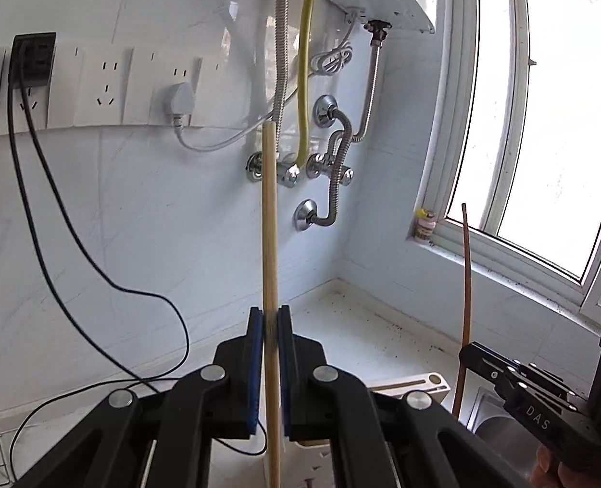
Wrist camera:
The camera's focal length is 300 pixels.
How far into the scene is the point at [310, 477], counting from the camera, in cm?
Around 25.4 centimetres

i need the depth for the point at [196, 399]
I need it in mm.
Around 63 millimetres

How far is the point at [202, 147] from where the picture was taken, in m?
Around 0.346 metres

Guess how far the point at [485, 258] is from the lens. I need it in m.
Around 0.624 metres

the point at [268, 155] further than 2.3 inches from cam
Yes

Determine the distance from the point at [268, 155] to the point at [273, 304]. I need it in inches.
Around 2.7 inches

